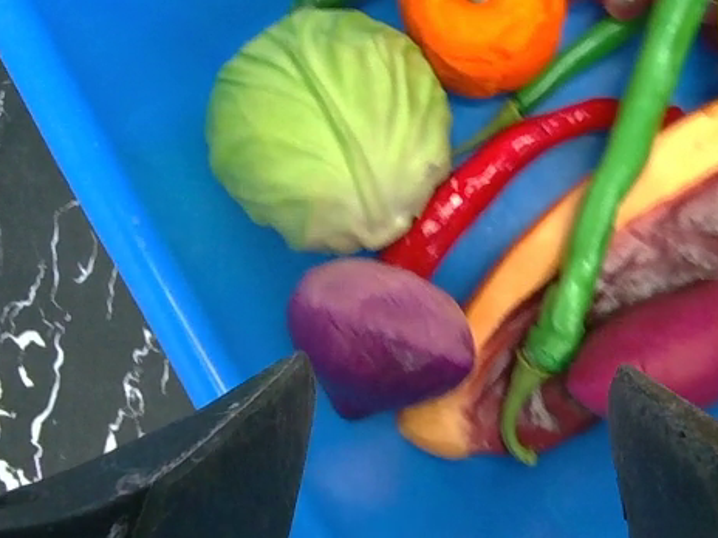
real distance point (105,486) to point (432,289):
18.0 cm
direct distance point (223,497)–point (703,404):
20.5 cm
point (223,497) camera range:
10.1 cm
camera range to point (703,404):
23.9 cm
point (105,486) depth:
8.4 cm
distance between point (234,439) and point (673,249):
23.6 cm
